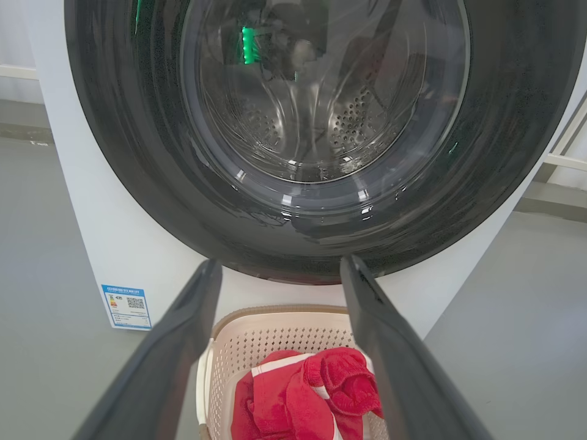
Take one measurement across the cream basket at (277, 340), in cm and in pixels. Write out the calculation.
Physical size ~ 22.1 cm
Endpoints: (196, 402), (324, 306)
Apparent size = sqrt((324 - 196)**2 + (402 - 306)**2) = 160 px
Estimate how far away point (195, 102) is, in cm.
31.5
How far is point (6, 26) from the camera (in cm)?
78.8
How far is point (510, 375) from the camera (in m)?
0.556
